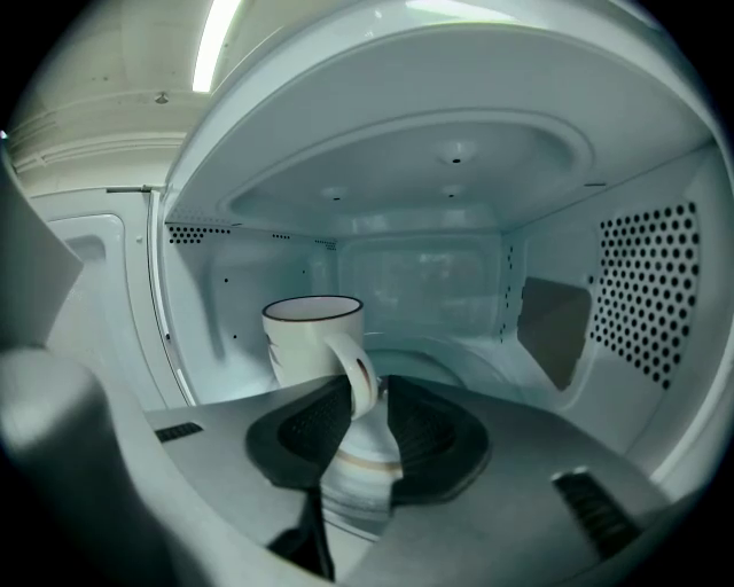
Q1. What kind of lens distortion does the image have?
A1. Fisheye distortion with dark corners

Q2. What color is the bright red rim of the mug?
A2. The mug's rim is dark, not bright red.

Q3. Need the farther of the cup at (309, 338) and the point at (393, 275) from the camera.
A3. The point at (393, 275).

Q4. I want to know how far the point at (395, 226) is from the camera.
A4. Around 22.9 cm.

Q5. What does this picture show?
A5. A wide-angle view from a gripper shows its dark jaws at the handle of a pale mug inside an open microwave.

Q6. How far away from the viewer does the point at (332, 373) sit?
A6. Around 10.7 cm.

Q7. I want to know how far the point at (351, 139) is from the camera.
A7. Around 5.1 cm.

